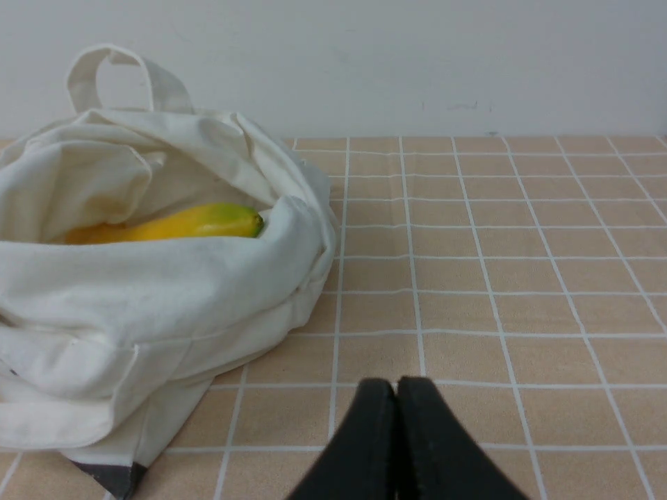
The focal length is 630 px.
- distance camera pixel (x=405, y=231)
A: 100.7 centimetres
B: 459.0 centimetres
C: 215.0 centimetres
D: 47.2 centimetres
- D
- please estimate depth for pixel (x=187, y=432)
A: 18.5 centimetres
B: 31.4 centimetres
- B
- Pixel (x=368, y=73) nearer to the lens than pixel (x=283, y=272)?
A: Yes
B: No
- B
- Depth of pixel (x=183, y=167) from the viewer?
A: 25.8 centimetres
B: 9.9 centimetres
C: 16.0 centimetres
D: 41.5 centimetres
- D
- I want to know how far pixel (x=490, y=133) is from the camera.
A: 30.2 centimetres
B: 61.4 centimetres
- B
